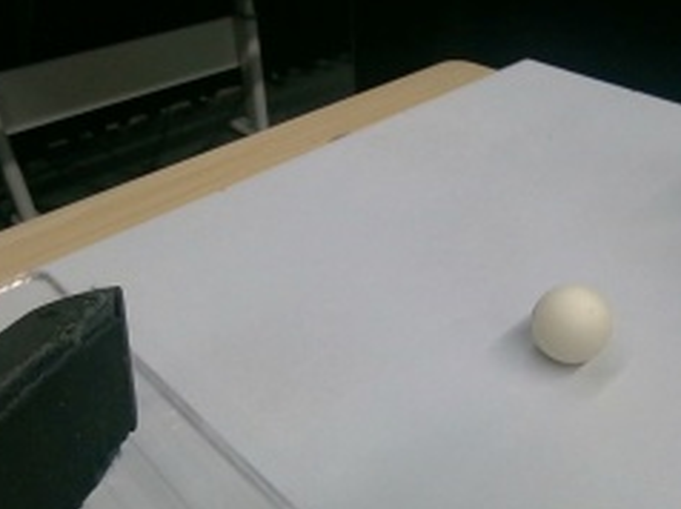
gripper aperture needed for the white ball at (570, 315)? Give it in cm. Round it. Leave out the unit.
4
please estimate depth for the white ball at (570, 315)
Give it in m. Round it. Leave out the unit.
0.31
